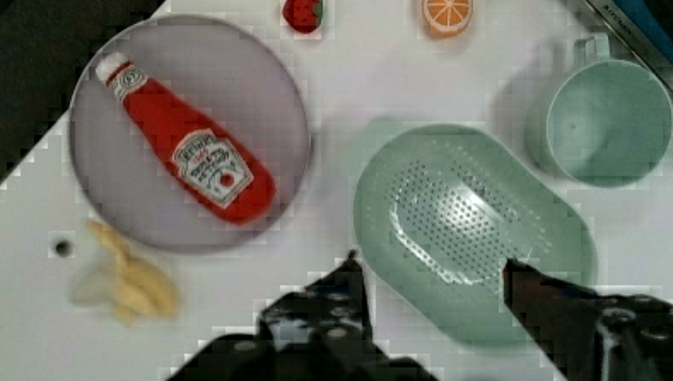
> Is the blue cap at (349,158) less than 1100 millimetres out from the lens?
I don't see any blue cap in this image.
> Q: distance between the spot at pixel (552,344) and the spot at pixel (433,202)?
400 millimetres
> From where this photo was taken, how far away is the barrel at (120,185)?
I can't find the barrel in this picture.
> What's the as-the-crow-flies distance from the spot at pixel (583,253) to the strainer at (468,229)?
111 millimetres
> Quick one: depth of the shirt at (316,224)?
I can't tell, because I don't see any shirt.
